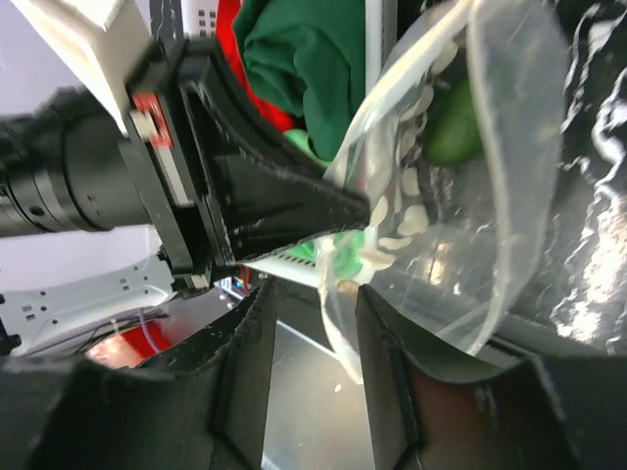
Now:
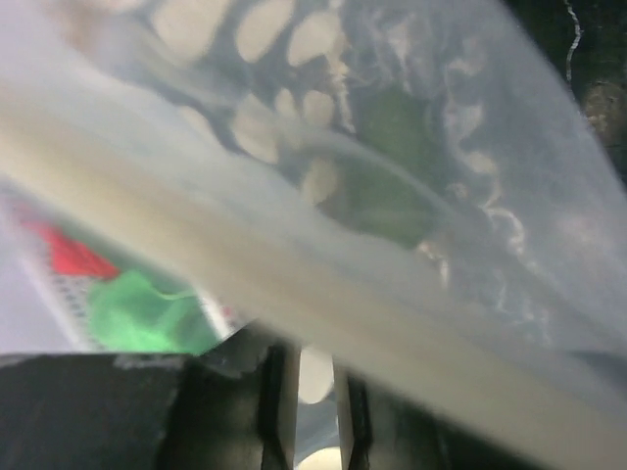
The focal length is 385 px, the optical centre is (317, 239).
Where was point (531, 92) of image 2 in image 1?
out of view
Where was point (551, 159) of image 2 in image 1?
out of view
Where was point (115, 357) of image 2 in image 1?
on the gripper
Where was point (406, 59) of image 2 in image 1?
[596, 52]
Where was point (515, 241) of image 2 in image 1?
[606, 216]
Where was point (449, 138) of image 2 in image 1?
[596, 123]
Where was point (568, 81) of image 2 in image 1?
out of view
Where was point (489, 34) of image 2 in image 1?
out of view
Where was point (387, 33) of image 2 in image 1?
[592, 27]
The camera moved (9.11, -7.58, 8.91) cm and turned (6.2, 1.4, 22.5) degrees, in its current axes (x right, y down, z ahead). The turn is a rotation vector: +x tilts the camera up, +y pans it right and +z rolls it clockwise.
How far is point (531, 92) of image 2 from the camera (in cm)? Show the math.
Match in image 1: out of view, so can't triangulate
Depth ≈ 20.4 cm
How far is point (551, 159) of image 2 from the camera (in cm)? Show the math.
Match in image 1: out of view, so can't triangulate
Depth ≈ 21.1 cm
